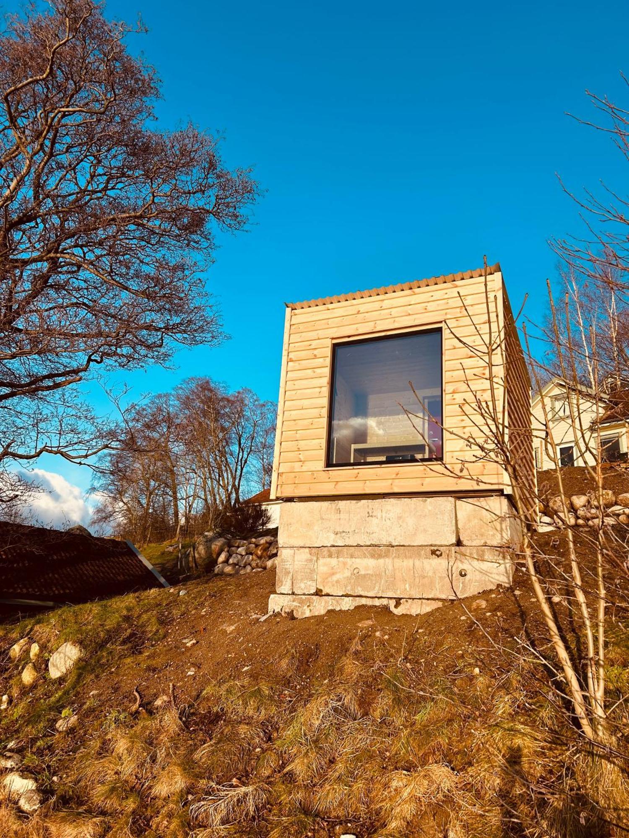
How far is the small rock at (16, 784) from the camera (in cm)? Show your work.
Edges: (0, 785), (36, 785)
Actual size ≈ 36.8 cm
Apparent size = 36 − 0 = 36 px
Focal length ≈ 550 px
Distance = focal length × actual size / apparent size = 550 × 36.8 / 36 = 562.2 cm
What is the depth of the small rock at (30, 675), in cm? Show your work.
Edges: (29, 663), (29, 686)
Actual size ≈ 33.1 cm
Apparent size = 686 − 663 = 23 px
Distance = focal length × actual size / apparent size = 550 × 33.1 / 23 = 791.5 cm
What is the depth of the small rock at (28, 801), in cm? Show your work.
Edges: (17, 801), (42, 801)
Actual size ≈ 23.3 cm
Apparent size = 42 − 17 = 25 px
Distance = focal length × actual size / apparent size = 550 × 23.3 / 25 = 512.6 cm
